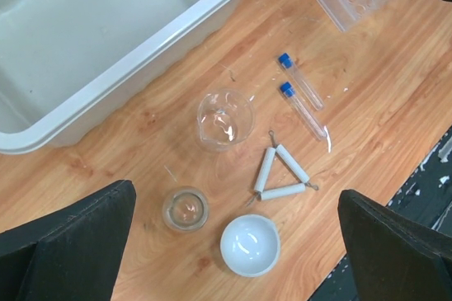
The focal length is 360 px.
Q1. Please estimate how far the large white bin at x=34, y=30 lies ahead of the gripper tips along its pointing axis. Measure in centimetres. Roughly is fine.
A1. 27 cm

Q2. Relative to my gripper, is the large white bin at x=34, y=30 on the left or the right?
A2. left

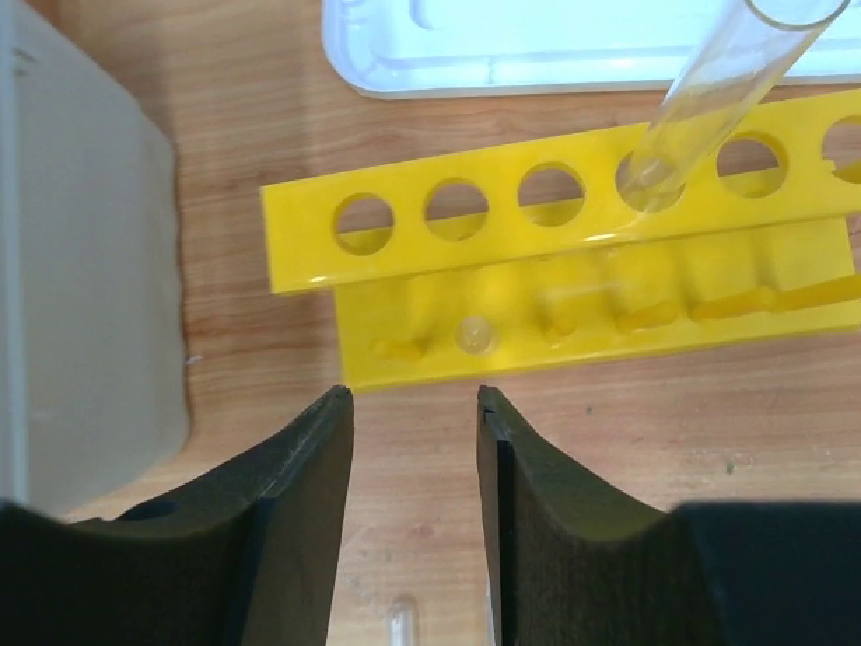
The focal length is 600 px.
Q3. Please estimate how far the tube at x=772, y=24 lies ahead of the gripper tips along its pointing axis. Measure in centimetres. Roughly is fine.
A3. 3 cm

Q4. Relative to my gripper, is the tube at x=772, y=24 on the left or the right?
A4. right

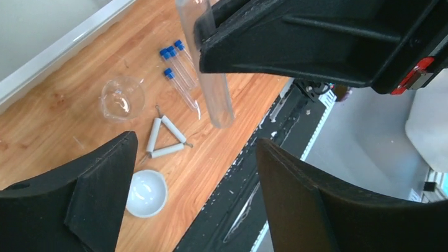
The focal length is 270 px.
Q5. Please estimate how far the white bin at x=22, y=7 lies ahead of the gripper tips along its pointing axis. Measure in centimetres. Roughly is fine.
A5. 26 cm

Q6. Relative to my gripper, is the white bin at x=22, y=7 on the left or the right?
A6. left

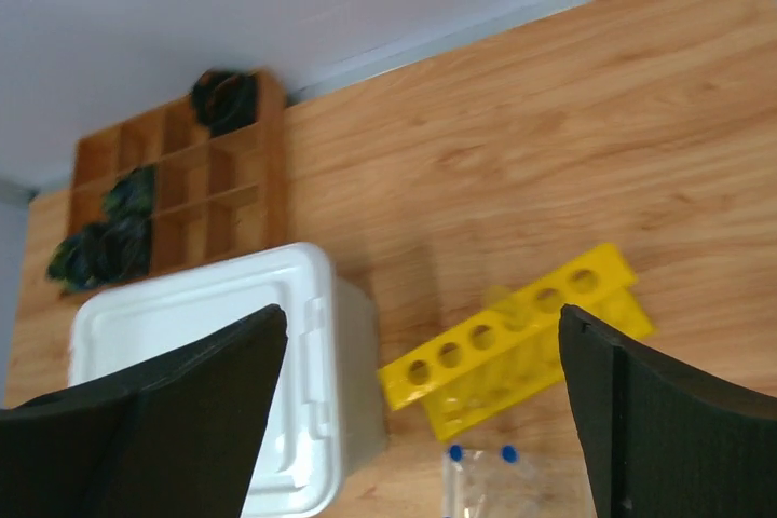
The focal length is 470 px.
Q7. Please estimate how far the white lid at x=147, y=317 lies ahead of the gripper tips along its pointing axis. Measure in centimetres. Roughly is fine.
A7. 15 cm

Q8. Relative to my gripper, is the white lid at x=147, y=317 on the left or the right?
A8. left

